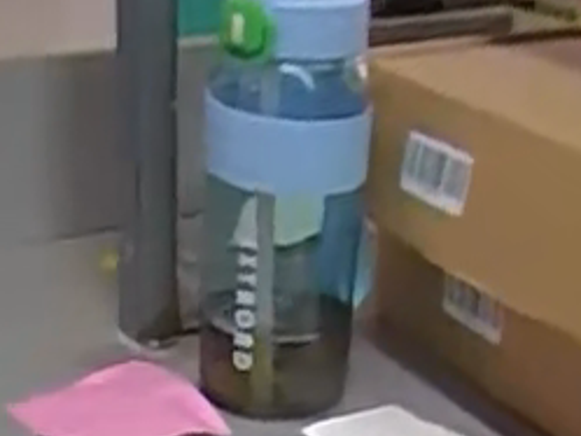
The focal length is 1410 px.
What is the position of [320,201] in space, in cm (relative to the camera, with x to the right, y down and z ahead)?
(1.5, -0.8, 67.7)

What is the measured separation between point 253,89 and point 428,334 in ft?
0.63

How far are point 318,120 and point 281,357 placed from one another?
135mm

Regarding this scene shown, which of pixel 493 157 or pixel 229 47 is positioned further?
pixel 493 157

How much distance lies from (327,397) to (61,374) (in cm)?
13.9

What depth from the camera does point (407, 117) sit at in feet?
2.31

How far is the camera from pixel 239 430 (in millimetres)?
680

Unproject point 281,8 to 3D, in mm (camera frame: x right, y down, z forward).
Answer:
(-4, -89, 600)

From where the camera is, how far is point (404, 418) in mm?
694

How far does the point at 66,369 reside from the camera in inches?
28.65

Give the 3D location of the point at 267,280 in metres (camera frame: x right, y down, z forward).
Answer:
(-0.011, 0.030, 0.667)

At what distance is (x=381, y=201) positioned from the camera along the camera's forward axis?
0.76 meters

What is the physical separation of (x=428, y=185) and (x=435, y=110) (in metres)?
0.04

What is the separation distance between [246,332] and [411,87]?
14.3 cm

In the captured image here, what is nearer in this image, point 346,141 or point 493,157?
point 346,141

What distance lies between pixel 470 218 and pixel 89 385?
0.23 metres

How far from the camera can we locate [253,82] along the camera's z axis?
0.64 metres

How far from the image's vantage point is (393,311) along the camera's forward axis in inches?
31.02

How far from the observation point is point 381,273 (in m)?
0.79

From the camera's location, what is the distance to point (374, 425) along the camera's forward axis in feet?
2.27
